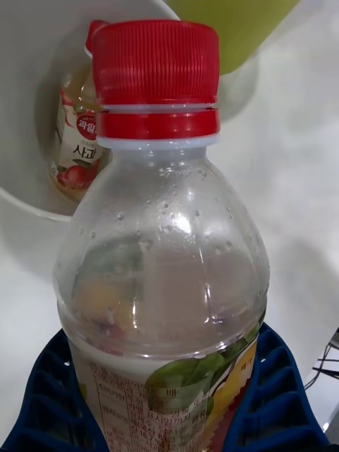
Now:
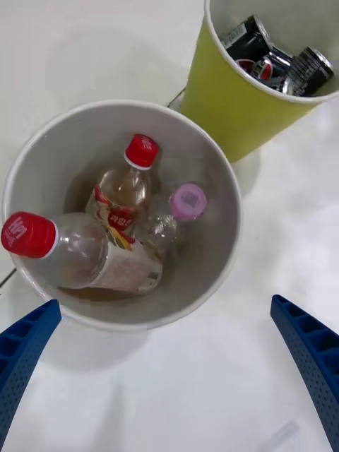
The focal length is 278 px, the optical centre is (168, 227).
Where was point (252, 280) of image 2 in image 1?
[240, 196]
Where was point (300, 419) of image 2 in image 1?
[281, 327]
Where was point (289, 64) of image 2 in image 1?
out of view
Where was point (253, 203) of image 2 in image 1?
[244, 114]
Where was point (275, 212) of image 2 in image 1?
[269, 124]
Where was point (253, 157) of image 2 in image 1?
[248, 61]
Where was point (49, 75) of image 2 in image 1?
out of view
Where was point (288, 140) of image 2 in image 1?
[290, 38]
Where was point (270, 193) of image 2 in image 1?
[264, 102]
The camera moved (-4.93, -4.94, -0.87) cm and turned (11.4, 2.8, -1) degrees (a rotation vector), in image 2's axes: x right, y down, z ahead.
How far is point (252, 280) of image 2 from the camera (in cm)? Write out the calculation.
Same point in image 1: (240, 196)
Lens distortion: small
Corrected for the turn = (240, 196) rotated by (-11.4, -2.8, 1) degrees = (226, 253)
Parallax in y = 253 - 280 = -27 px
Pixels from centre = 253 - 227 = 26 px
Depth = (focal length · move down - pixels from centre · move ahead) / parallax = (278 · (-4.94) - 26 · (-0.87)) / (-27) = (-1373.32 - (-22.62)) / (-27) = -1350.7 / (-27) = 50.0 cm
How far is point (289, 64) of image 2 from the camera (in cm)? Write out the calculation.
Same point in image 1: out of view, so can't triangulate
Depth ≈ 37.8 cm
